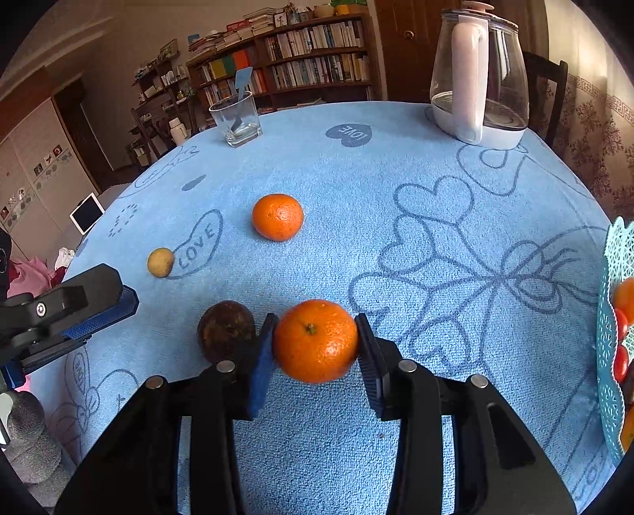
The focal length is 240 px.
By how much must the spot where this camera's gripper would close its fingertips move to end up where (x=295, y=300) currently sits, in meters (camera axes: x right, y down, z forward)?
(-0.013, -0.010, 0.026)

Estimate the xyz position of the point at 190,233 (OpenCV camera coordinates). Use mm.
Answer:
(-124, -26, 220)

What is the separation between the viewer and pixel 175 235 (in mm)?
224

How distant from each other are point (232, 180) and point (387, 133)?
0.667 feet

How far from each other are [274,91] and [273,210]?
194.7cm

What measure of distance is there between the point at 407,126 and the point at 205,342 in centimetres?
34.0

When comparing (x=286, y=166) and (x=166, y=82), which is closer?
(x=286, y=166)

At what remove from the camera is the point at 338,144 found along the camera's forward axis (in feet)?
0.892

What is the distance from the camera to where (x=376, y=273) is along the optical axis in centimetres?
15.4

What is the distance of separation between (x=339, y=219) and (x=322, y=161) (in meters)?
0.096

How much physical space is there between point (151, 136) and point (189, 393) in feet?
8.161

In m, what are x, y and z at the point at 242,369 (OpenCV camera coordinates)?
(-0.024, 0.037, 0.074)

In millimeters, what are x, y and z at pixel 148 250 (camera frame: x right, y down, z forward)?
(-179, -10, 219)

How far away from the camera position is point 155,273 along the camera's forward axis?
0.184m

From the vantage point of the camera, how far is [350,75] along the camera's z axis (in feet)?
4.384

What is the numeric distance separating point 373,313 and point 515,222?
150 mm

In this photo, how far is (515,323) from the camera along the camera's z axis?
0.356 ft

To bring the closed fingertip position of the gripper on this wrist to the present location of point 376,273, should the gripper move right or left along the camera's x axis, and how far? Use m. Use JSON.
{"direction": "right", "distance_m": 0.039}

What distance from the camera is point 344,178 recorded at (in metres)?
0.223

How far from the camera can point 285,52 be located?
4.306 feet

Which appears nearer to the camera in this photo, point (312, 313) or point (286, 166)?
point (312, 313)

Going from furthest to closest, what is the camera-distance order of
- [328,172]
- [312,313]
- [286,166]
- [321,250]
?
[286,166], [328,172], [321,250], [312,313]

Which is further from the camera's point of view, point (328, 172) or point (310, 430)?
point (328, 172)

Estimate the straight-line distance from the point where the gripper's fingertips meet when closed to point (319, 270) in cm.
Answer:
4.6

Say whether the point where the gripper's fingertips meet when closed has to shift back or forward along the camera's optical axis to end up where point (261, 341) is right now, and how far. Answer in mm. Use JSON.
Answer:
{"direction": "back", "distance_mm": 38}

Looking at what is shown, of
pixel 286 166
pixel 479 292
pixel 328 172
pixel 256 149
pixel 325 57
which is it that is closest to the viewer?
pixel 479 292

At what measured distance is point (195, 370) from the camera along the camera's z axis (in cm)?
13.4
